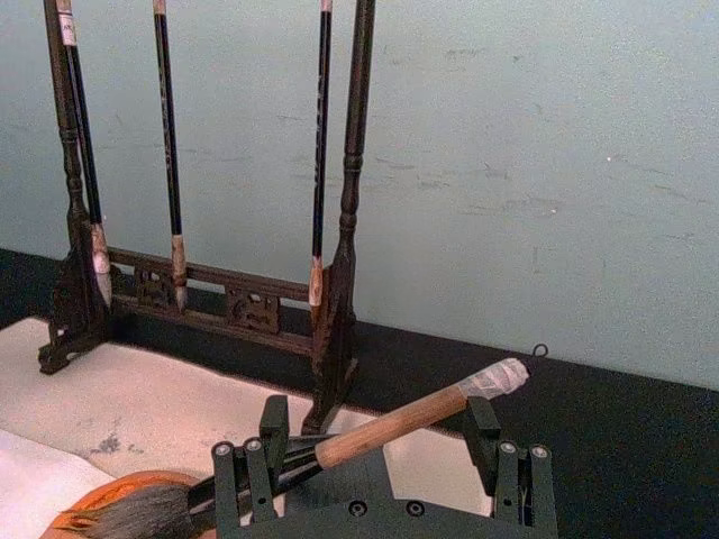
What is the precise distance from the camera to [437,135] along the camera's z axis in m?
0.427

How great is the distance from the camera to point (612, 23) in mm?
356

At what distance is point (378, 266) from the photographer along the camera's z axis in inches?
19.48

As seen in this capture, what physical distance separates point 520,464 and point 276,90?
43.1 centimetres

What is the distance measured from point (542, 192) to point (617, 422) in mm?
213

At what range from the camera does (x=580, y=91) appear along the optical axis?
37.9 centimetres

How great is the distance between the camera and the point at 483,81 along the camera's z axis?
15.72 inches

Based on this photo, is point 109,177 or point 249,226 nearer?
point 249,226

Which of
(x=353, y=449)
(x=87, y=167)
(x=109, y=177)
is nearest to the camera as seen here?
(x=353, y=449)

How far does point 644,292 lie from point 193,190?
502 mm

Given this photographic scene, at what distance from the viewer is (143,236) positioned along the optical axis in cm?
58.5

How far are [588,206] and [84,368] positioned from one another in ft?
1.611

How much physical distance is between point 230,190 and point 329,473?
14.23 inches

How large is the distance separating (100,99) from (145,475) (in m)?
0.456

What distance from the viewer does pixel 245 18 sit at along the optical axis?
44.4 cm

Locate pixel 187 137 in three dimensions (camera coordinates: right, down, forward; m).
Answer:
(-0.198, -0.155, 0.514)

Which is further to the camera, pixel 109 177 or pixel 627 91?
pixel 109 177

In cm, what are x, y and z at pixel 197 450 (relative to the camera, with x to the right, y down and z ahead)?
(-12.0, 13.6, 33.0)

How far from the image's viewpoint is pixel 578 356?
0.460 metres

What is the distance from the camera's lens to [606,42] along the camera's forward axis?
0.362 m

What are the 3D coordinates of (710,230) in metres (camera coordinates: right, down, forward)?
(0.312, -0.035, 0.387)

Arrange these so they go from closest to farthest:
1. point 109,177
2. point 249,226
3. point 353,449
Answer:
point 353,449, point 249,226, point 109,177

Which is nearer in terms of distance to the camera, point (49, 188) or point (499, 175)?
point (499, 175)
